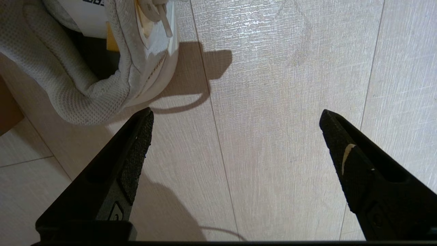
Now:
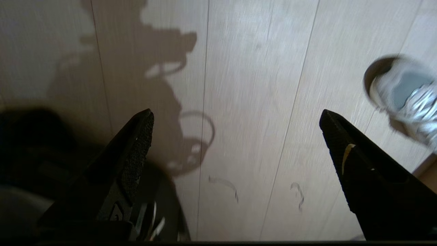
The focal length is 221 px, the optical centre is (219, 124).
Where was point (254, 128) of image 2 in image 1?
[302, 229]
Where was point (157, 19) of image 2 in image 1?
[157, 169]
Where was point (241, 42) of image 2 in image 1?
[270, 161]
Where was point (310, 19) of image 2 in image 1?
[359, 112]
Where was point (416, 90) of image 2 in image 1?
out of view
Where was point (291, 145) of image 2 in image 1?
[350, 231]
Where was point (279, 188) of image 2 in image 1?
out of view
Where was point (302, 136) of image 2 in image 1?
hidden
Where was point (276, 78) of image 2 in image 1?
[322, 181]
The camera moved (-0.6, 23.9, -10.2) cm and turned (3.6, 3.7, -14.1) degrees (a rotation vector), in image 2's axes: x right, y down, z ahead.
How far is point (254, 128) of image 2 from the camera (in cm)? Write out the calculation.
In image 1: (302, 229)
Lens distortion: small
With the camera's turn undone = (302, 229) rotated by (-3.6, -3.7, 14.1) degrees = (259, 260)
Parallax in y = 260 - 128 = 132 px
Pixels from centre = 260 - 124 = 136 px
Depth = (focal length * move down - pixels from centre * move ahead) / parallax = (221 * 23.9 - 136 * (-10.2)) / 132 = (5281.9 - (-1387.2)) / 132 = 6669.1 / 132 = 50.5 cm
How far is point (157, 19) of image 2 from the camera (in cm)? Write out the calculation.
In image 1: (157, 169)
Lens distortion: small
With the camera's turn undone = (157, 169) rotated by (-3.6, -3.7, 14.1) degrees = (129, 166)
Parallax in y = 166 - 19 = 147 px
Pixels from centre = 166 - 124 = 42 px
Depth = (focal length * move down - pixels from centre * move ahead) / parallax = (221 * 23.9 - 42 * (-10.2)) / 147 = (5281.9 - (-428.4)) / 147 = 5710.3 / 147 = 38.8 cm
